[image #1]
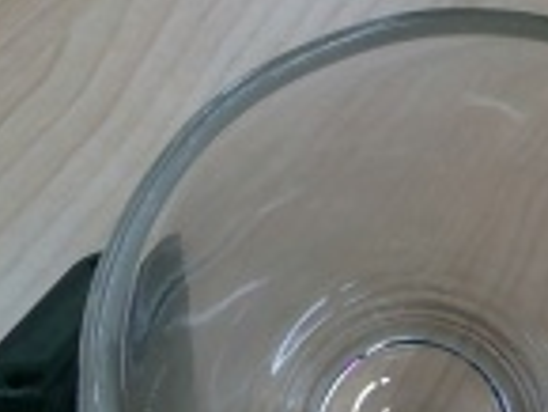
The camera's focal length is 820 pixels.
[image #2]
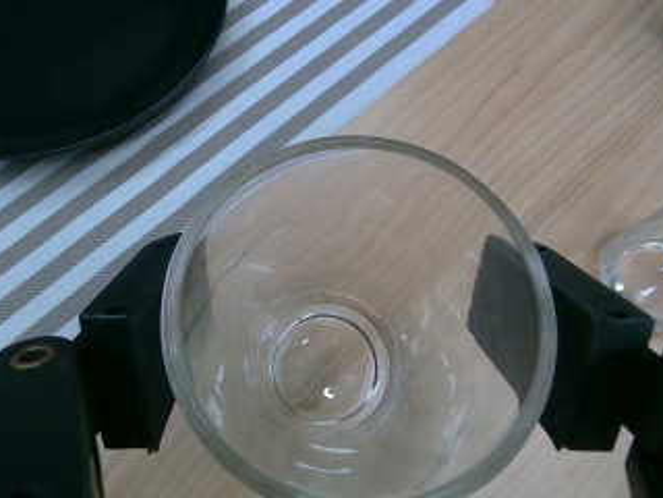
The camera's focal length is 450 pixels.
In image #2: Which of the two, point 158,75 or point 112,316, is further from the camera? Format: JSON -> {"answer": "point 158,75"}
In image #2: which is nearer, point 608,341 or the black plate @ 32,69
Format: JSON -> {"answer": "point 608,341"}
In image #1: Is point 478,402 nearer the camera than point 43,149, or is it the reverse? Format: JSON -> {"answer": "point 478,402"}
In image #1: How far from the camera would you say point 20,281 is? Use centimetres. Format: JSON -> {"answer_cm": 18.9}
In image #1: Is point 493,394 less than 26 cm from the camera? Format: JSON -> {"answer": true}
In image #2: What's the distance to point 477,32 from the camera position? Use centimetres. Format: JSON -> {"answer_cm": 29.8}
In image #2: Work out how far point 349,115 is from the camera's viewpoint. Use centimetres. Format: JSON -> {"answer_cm": 27.0}
